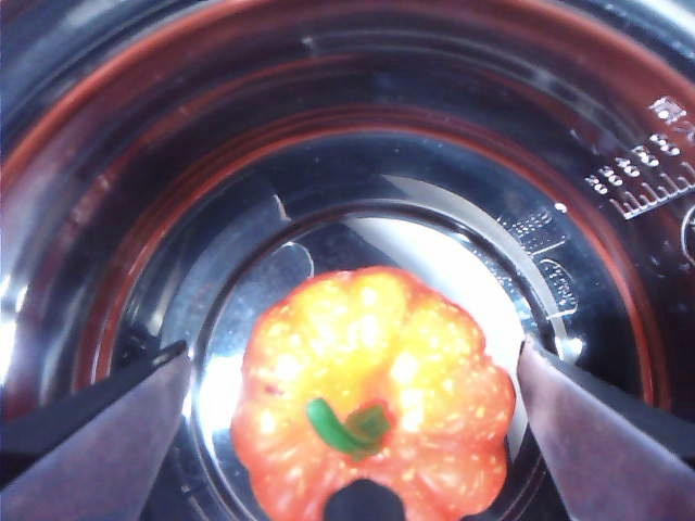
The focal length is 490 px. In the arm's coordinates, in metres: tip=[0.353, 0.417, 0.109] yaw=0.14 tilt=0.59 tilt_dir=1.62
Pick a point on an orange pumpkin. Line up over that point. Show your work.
Orange pumpkin: at (380, 380)
Spot straight below the gripper: (355, 353)
Error right in the picture ≈ 0.004 m
Error up in the picture ≈ -0.007 m
Picture right, in the arm's axes = (cos(yaw), sin(yaw)) = (cos(0.14), sin(0.14)) = (0.990, 0.140)
Picture up, in the arm's axes = (-sin(yaw), cos(yaw)) = (-0.140, 0.990)
Move = error right · picture right + error up · picture up = 0.004 · (0.990, 0.140) + (-0.007) · (-0.140, 0.990) = (0.005, -0.006) m
Goal = tip + move = (0.353, 0.417) + (0.005, -0.006) = (0.358, 0.411) m
Distance to move = √(0.005² + (-0.006)²) = 0.008 m
Lined up before the move (within 0.02 m)? 0.008 < 0.02, so yes
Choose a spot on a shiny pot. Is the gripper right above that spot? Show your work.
Shiny pot: at (608, 142)
Spot straight below the gripper: (355, 353)
Error right in the picture ≈ 0.069 m
Error up in the picture ≈ 0.057 m
Picture right, in the arm's axes = (cos(yaw), sin(yaw)) = (cos(0.14), sin(0.14)) = (0.990, 0.140)
Picture up, in the arm's axes = (-sin(yaw), cos(yaw)) = (-0.140, 0.990)
Move = error right · picture right + error up · picture up = 0.069 · (0.990, 0.140) + 0.057 · (-0.140, 0.990) = (0.060, 0.066) m
Goal = tip + move = (0.353, 0.417) + (0.060, 0.066) = (0.413, 0.483) m
Distance to move = √(0.060² + 0.066²) = 0.089 m
Lined up (within 0.02 m)? 0.089 ≥ 0.02, so no
